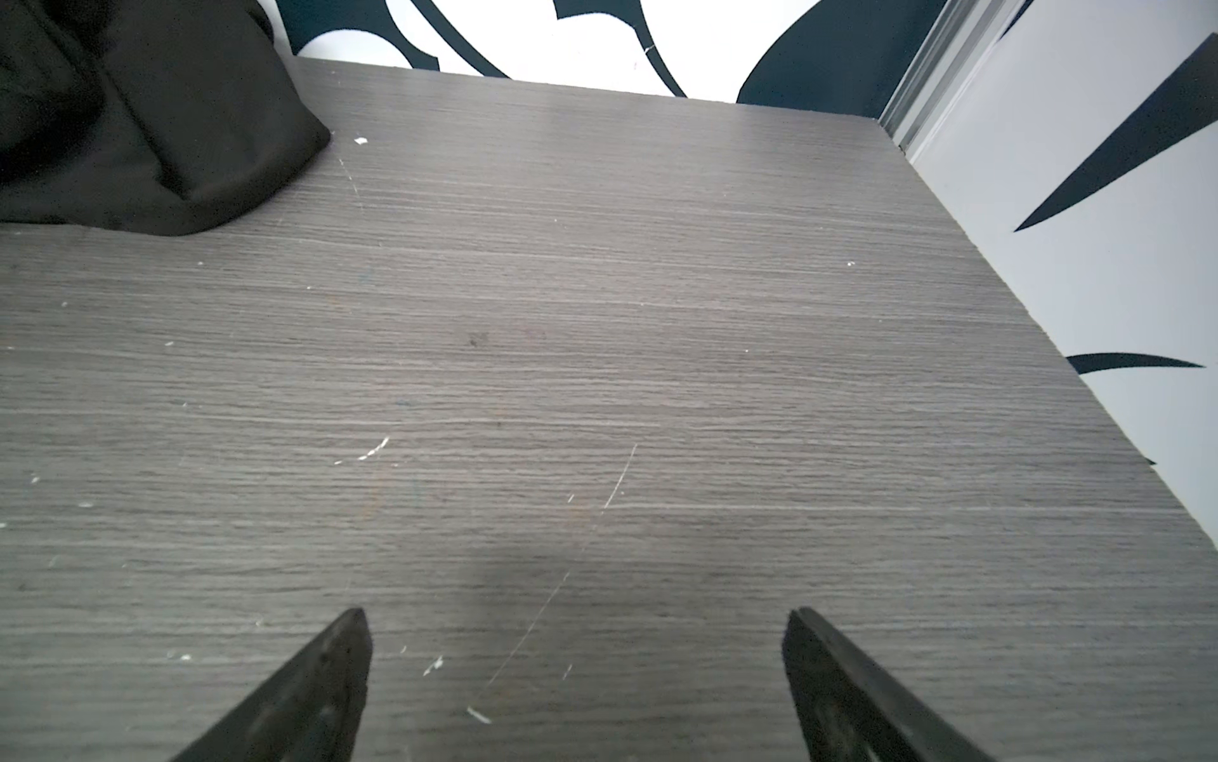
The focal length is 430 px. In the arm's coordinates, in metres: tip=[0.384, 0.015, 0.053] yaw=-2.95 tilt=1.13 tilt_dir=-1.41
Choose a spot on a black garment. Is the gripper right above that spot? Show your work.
Black garment: pixel (158, 125)
Going straight down, the gripper lands at: (573, 656)
Offset right in the image: about -0.222 m
Offset up in the image: about 0.223 m
Image right, in the arm's axes = (cos(yaw), sin(yaw)) = (cos(-2.95), sin(-2.95)) = (-0.982, -0.190)
Image up, in the arm's axes = (-sin(yaw), cos(yaw)) = (0.190, -0.982)
Move = offset right * image right + offset up * image up = -0.222 * (-0.982, -0.190) + 0.223 * (0.190, -0.982) = (0.260, -0.177) m
Target = tip + move = (0.384, 0.015) + (0.260, -0.177) = (0.644, -0.162) m
Distance to move = sqrt(0.260^2 + (-0.177)^2) = 0.315 m
Lined up (within 0.02 m)? 0.315 >= 0.02, so no
